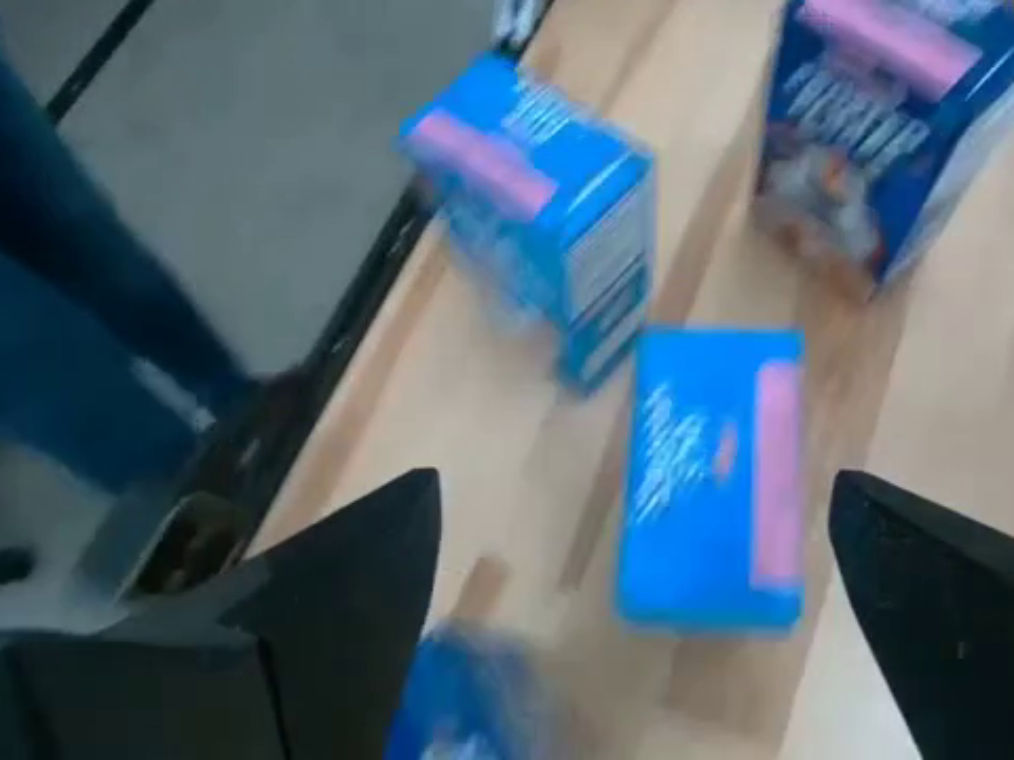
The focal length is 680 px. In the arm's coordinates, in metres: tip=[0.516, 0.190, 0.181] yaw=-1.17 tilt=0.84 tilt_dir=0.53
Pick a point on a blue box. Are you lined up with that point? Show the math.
Blue box: at (712, 476)
Spot straight below the gripper: (651, 561)
Offset right in the image ≈ 0.014 m
Offset up in the image ≈ 0.019 m
Image right, in the arm's axes = (cos(yaw), sin(yaw)) = (cos(-1.17), sin(-1.17)) = (0.390, -0.921)
Image up, in the arm's axes = (-sin(yaw), cos(yaw)) = (0.921, 0.390)
Move = offset right · image right + offset up · image up = 0.014 · (0.390, -0.921) + 0.019 · (0.921, 0.390) = (0.023, -0.005) m
Goal = tip + move = (0.516, 0.190) + (0.023, -0.005) = (0.539, 0.185) m
Length of the move = √(0.023² + (-0.005)²) = 0.024 m
Lined up (within 0.02 m)? 0.024 ≥ 0.02, so no
